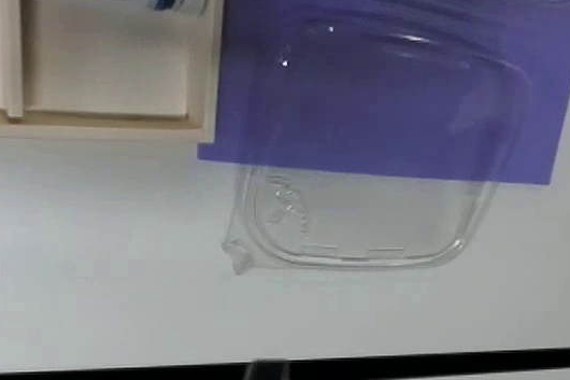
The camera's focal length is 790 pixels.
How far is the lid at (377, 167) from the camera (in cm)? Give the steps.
Physical span ≈ 14.7 cm
Opposite edges: (358, 267), (407, 23)
Span in the image = √((407 − 358)² + (267 − 23)²) = 249 px
Depth = focal length × physical span / span in the image = 790 × 14.7 / 249 = 46.6 cm
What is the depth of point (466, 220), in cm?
52.8
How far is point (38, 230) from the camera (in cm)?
38.9
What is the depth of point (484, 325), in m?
0.572
